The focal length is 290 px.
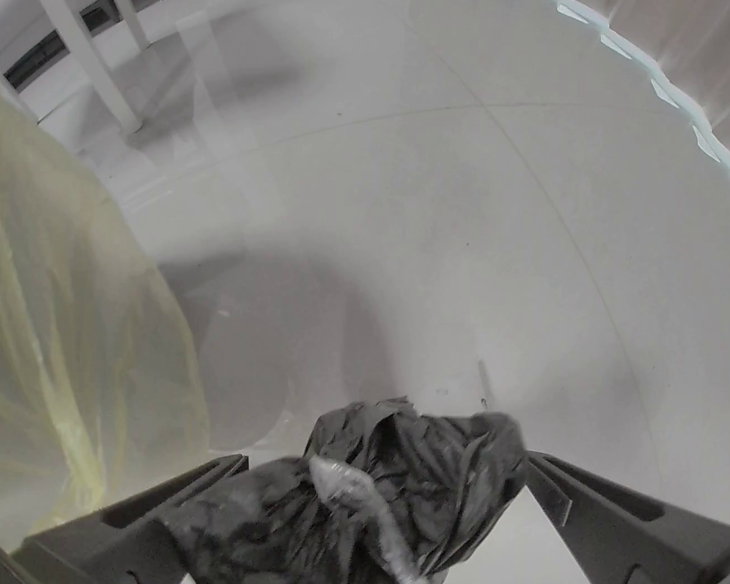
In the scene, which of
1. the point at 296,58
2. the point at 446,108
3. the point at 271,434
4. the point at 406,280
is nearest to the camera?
the point at 271,434

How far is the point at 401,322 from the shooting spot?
0.768 feet

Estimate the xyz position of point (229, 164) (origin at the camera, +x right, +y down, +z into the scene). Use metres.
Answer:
(-0.151, -0.143, 0.297)

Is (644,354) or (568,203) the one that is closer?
(644,354)

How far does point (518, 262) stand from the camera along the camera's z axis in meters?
0.253

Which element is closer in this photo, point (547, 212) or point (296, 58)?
point (547, 212)

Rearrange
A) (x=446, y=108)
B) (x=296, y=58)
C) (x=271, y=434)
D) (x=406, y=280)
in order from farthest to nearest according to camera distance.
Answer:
1. (x=296, y=58)
2. (x=446, y=108)
3. (x=406, y=280)
4. (x=271, y=434)

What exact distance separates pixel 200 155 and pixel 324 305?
0.808 feet

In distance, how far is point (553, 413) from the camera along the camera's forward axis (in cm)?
20.5

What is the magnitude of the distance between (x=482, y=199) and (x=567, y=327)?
0.151 meters

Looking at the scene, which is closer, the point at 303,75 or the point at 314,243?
the point at 314,243

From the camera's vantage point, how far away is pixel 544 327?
23.1 cm

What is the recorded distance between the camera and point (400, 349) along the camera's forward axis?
0.744 feet

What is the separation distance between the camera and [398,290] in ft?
0.799

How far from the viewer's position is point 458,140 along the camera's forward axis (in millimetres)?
306

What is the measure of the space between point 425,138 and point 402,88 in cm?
10.3

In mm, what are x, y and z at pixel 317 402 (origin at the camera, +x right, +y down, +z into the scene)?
(-37, 84, 213)

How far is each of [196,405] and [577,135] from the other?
552 millimetres

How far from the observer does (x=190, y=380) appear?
218 mm

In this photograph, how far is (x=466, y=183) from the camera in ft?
0.930

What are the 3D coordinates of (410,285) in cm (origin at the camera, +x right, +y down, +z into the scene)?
(3.8, -0.6, 24.5)

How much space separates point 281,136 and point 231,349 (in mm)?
239

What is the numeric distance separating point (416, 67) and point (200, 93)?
0.317 m
